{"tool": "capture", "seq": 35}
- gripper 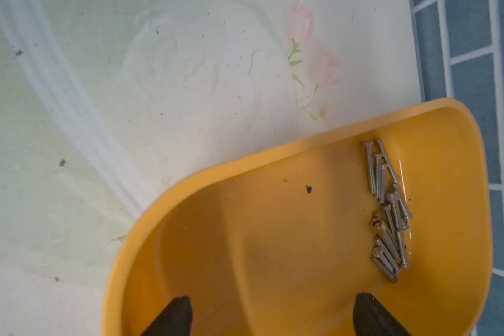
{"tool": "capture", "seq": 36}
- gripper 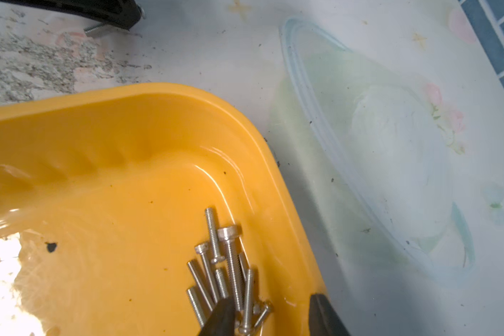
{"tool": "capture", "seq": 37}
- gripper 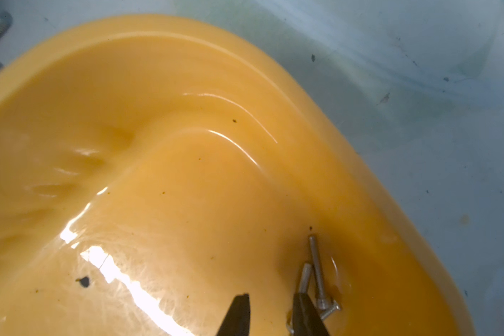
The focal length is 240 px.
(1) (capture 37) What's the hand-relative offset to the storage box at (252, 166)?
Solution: 0.3 inches left, 1.2 inches up, 2.0 inches forward
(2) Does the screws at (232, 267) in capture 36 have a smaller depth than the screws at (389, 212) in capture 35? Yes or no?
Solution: yes
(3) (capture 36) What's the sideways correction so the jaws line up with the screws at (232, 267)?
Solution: 0.9 inches left
